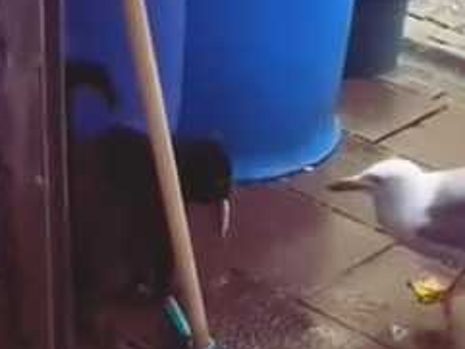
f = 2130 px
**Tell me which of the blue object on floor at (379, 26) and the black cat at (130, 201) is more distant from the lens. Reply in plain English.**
Ranking the blue object on floor at (379, 26) and the black cat at (130, 201) by depth, the farther comes out as the blue object on floor.

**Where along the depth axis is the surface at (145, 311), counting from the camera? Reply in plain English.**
The camera is separated from the surface at (145, 311) by 11.8 feet.

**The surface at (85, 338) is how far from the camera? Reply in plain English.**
Along the camera's viewing axis, the surface at (85, 338) is 11.4 feet out.

